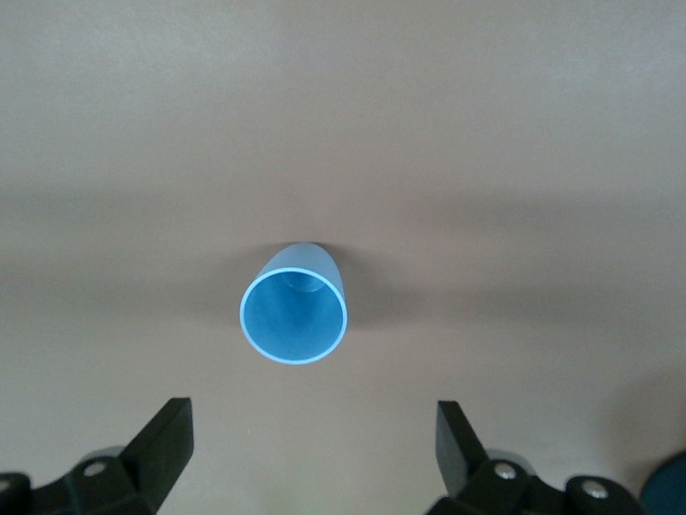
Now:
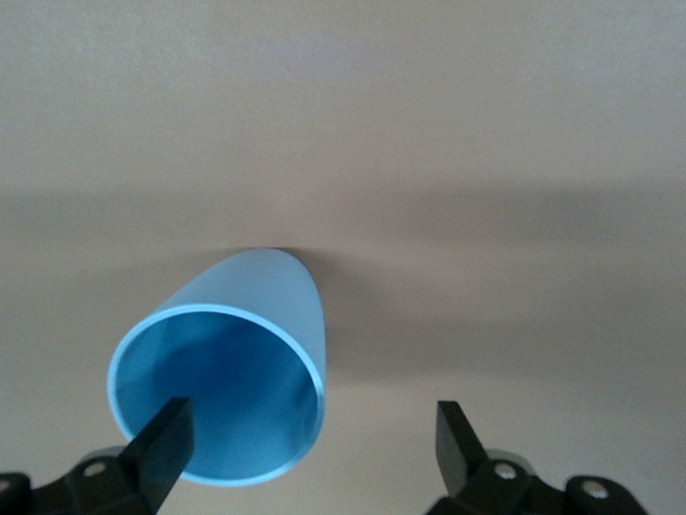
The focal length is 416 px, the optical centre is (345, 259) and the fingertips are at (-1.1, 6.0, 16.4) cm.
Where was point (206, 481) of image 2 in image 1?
[282, 360]
